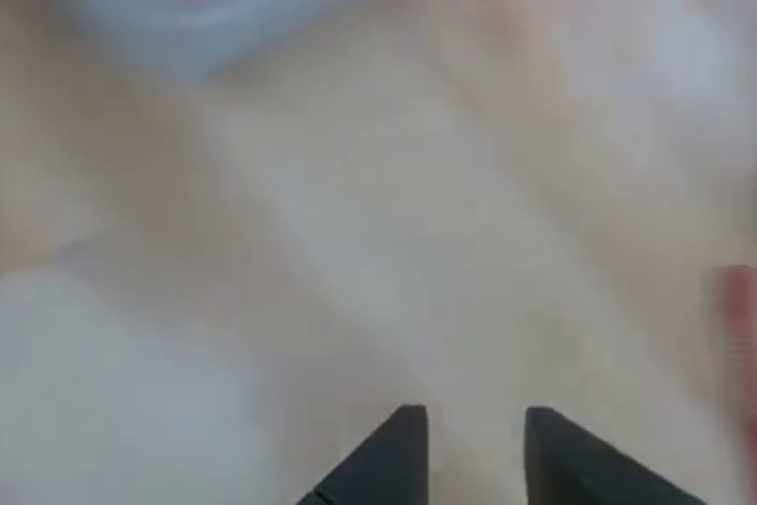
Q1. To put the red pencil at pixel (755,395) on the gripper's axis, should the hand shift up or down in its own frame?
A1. Down.

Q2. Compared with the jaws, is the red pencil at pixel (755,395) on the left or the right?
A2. Right.

